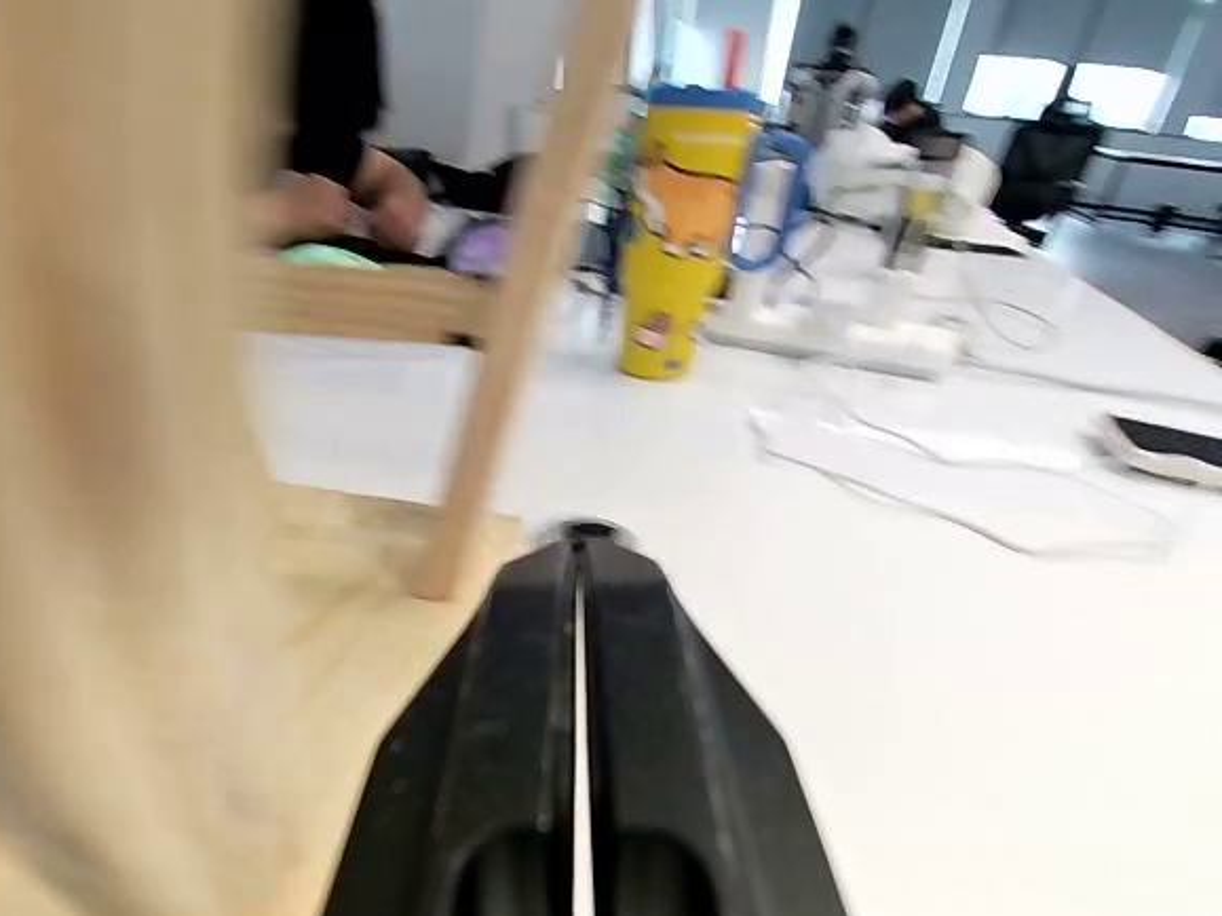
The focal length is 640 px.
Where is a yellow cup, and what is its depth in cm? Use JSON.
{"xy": [699, 131], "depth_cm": 43.5}
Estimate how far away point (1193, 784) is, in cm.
22.7
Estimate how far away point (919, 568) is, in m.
0.331
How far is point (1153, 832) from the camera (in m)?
0.210
